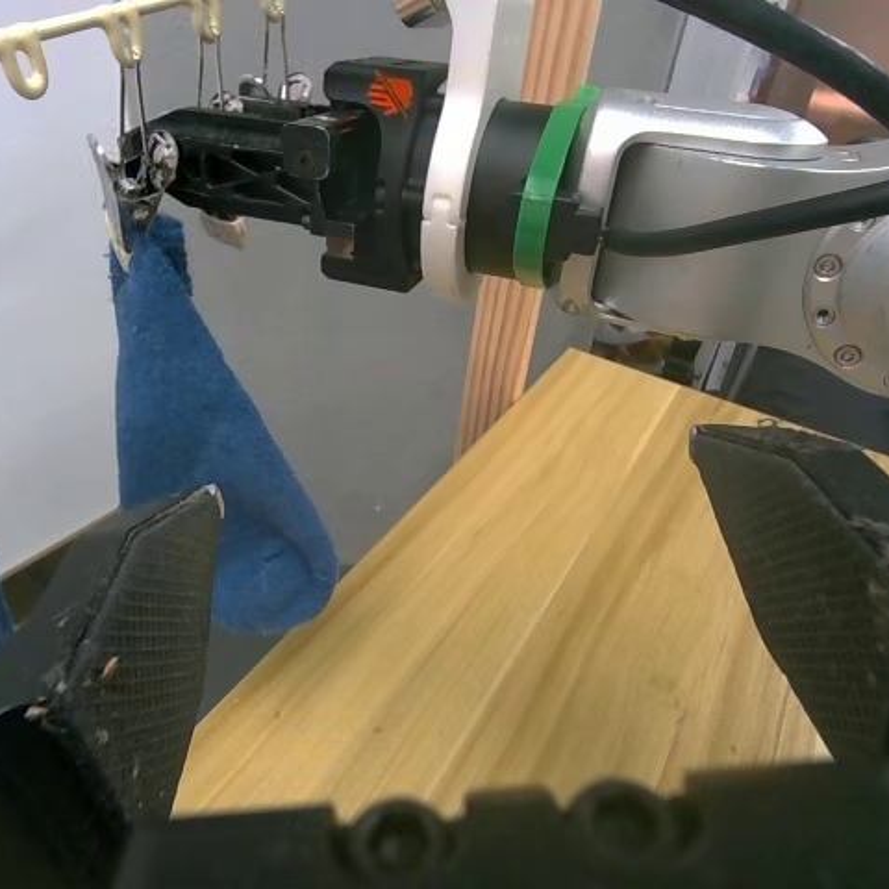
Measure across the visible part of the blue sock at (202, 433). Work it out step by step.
Physical size ≈ 4.8 cm
Endpoints: (121, 472), (255, 408)
Size in the image = √((255 − 121)² + (472 − 408)²) = 148 px
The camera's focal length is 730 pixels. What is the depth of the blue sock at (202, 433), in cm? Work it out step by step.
Distance from the camera = focal length × physical size / size in the image = 730 × 4.8 / 148 = 23.7 cm
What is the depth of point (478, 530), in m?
0.409
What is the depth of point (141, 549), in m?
0.080
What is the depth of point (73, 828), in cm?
6.5
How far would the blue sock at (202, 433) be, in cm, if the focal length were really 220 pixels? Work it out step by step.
Distance from the camera = focal length × physical size / size in the image = 220 × 4.8 / 148 = 7.1 cm
